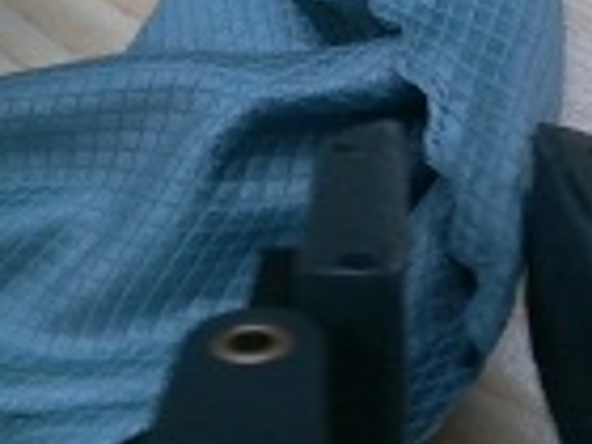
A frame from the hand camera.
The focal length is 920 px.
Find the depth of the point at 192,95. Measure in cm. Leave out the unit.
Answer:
11.7
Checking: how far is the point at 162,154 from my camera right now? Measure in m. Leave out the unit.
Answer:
0.121
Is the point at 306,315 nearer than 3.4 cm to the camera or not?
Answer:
nope
